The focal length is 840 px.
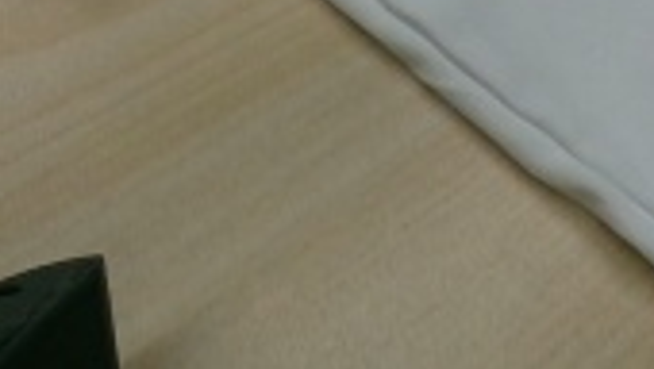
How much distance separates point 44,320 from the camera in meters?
0.08

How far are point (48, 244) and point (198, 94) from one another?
0.103ft

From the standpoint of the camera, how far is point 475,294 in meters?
0.11

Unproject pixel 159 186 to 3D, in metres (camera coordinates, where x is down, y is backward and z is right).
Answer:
(0.000, -0.124, -0.023)

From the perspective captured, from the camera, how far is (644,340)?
0.11 metres

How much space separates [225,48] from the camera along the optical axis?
0.14m

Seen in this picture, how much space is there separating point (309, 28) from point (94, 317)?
71mm

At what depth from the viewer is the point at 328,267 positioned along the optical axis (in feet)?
0.38

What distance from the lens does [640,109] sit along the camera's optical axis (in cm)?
12.6

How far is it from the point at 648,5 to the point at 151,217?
88mm

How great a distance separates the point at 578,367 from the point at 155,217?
6.2cm

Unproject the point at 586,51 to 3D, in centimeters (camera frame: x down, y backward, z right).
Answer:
(-2.2, -13.3, 4.3)

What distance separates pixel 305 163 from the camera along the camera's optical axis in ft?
0.41

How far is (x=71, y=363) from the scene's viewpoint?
8.0 centimetres

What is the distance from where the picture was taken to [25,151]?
12.9 centimetres

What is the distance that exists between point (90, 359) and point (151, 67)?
0.06m

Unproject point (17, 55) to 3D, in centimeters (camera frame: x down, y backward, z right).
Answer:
(-2.0, -13.8, -4.7)

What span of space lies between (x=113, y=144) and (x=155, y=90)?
11mm
